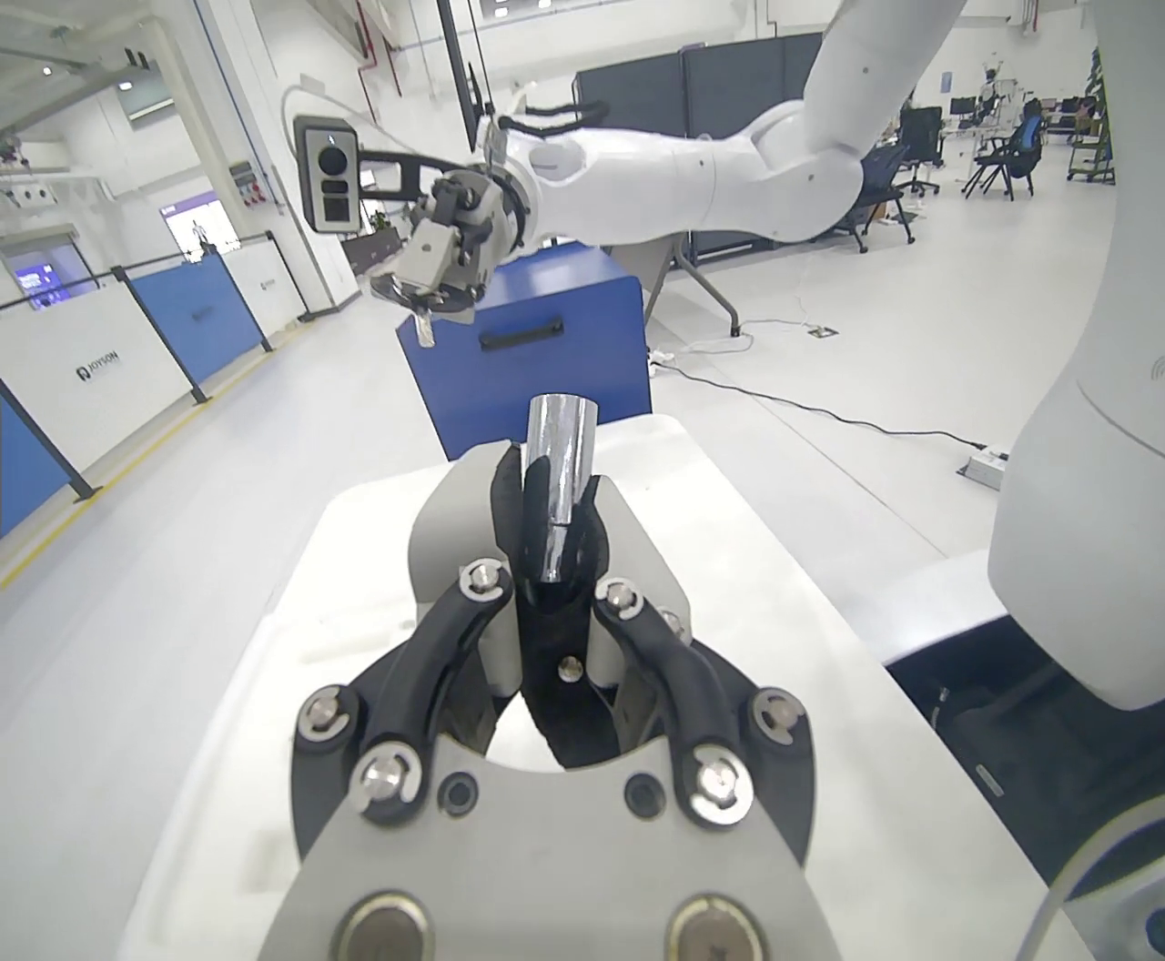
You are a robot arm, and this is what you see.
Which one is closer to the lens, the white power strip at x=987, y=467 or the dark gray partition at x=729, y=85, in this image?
white power strip

